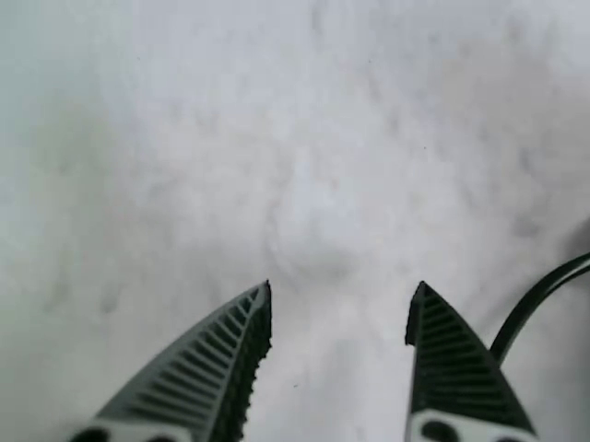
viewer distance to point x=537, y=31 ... 5.3 inches.
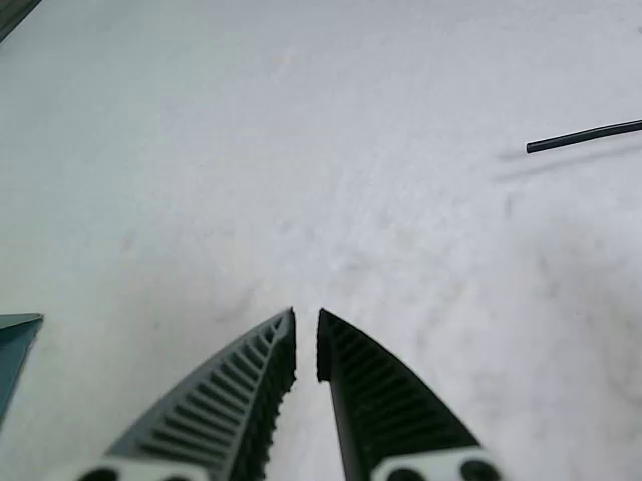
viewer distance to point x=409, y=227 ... 8.4 inches.
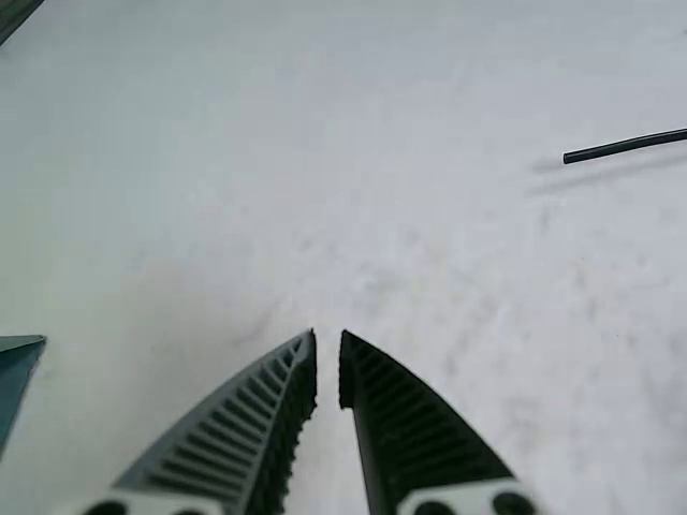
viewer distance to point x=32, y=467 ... 7.3 inches.
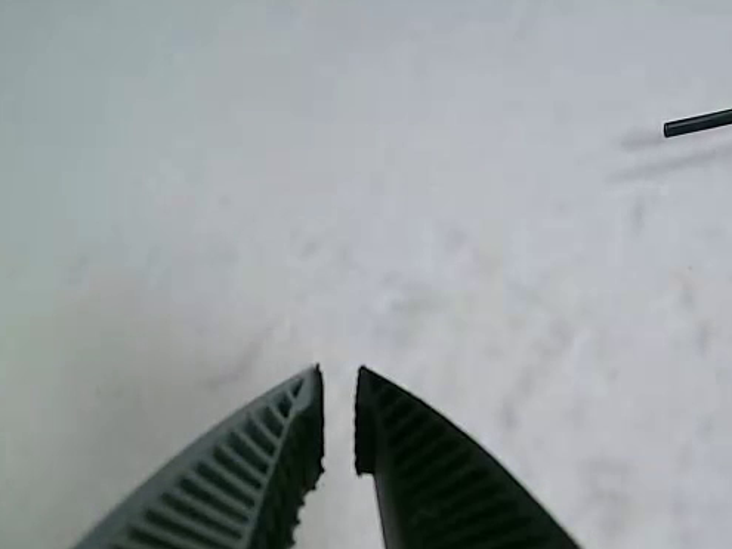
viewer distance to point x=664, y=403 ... 7.4 inches.
